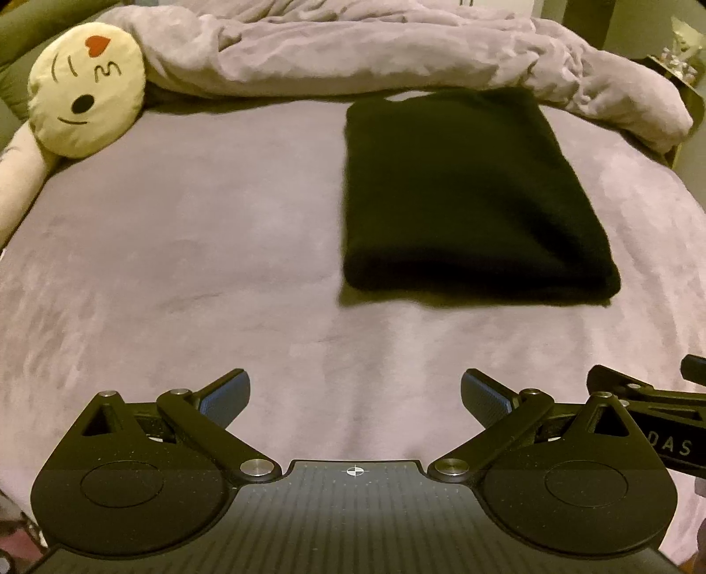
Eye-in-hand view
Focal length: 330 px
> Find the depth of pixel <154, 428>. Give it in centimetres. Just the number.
8.2
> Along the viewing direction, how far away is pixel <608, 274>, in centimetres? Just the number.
25.9
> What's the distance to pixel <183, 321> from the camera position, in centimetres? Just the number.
28.6
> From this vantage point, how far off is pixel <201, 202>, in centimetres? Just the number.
37.2
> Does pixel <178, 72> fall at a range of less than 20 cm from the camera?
no
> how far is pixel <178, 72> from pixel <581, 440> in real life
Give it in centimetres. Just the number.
71.6
